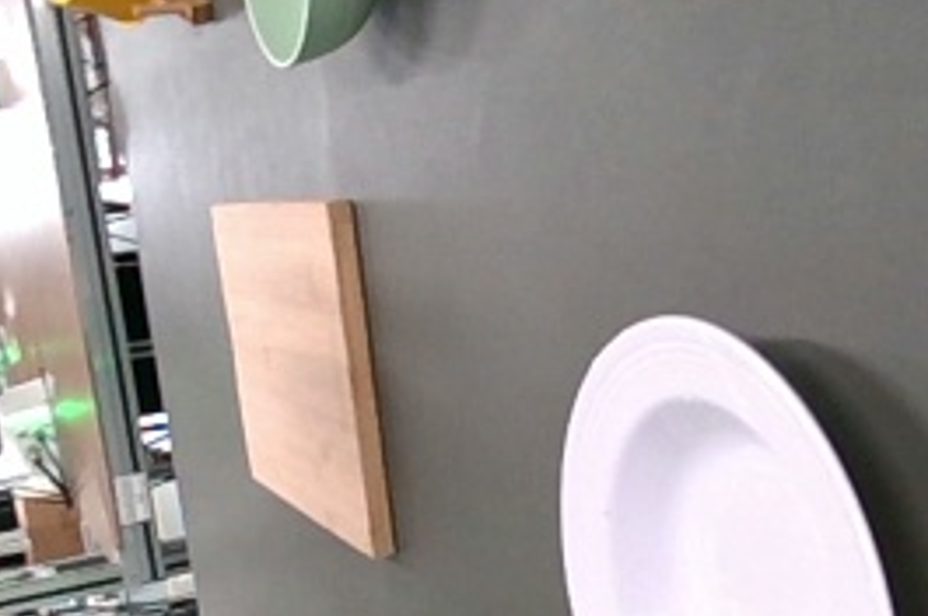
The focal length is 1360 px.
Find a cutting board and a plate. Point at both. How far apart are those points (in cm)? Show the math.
Cutting board: at (292, 267), depth ~ 95.6 cm
Plate: at (726, 579), depth ~ 53.0 cm
Offset across the image ~ 32.0 cm
Depth offset = 95.6 - 53.0 = 42.6 cm
Total distance = sqrt(offset across the image**2 + depth offset**2) = sqrt(32.0**2 + 42.6**2) = 53.3 cm
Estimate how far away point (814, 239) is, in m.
0.45
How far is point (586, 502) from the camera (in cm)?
57.6
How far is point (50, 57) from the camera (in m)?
2.06
